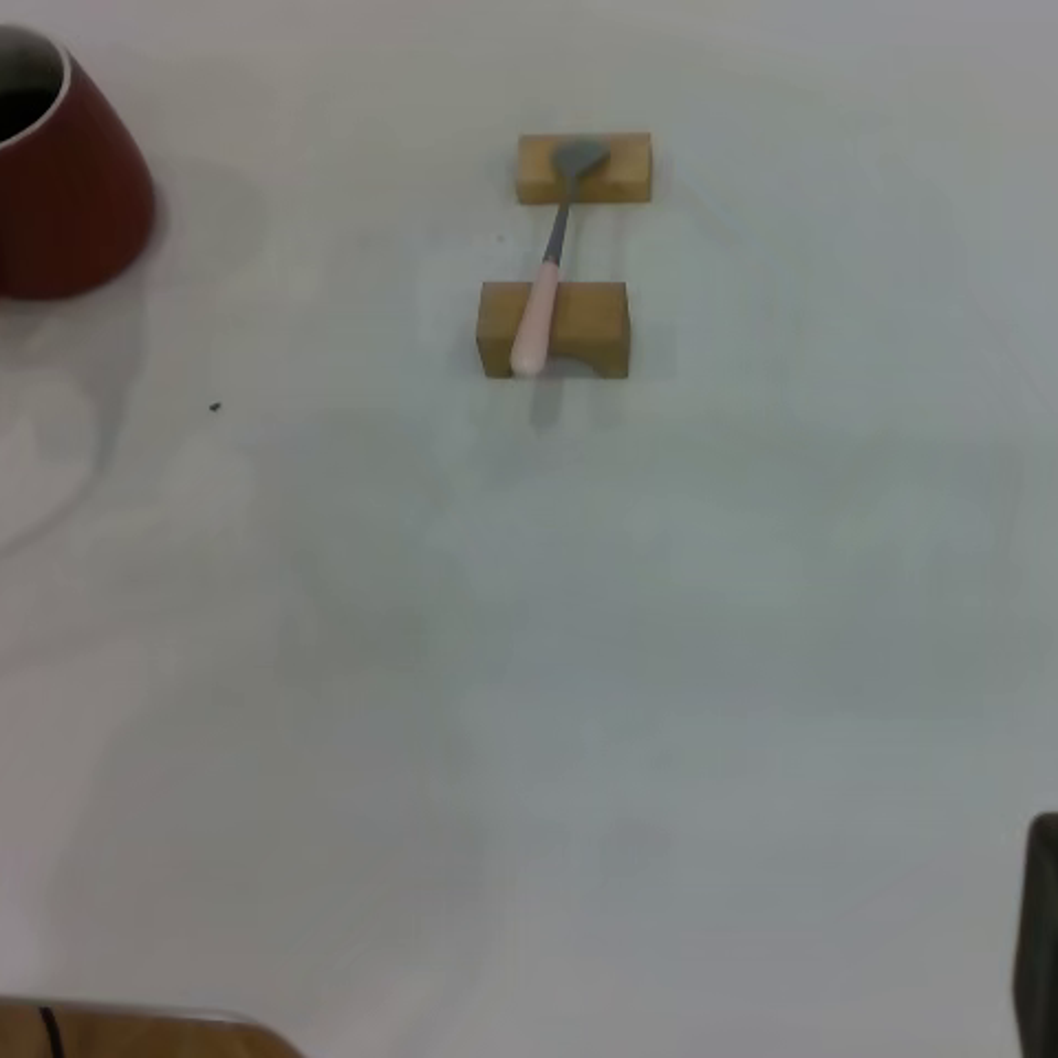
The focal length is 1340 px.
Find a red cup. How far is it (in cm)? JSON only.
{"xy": [67, 203], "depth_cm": 56.5}
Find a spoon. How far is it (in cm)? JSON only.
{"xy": [576, 155], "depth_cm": 60.3}
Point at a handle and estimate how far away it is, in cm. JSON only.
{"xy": [532, 340], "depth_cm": 52.7}
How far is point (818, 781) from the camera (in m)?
0.480
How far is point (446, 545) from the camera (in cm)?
53.1
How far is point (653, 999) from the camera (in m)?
0.445
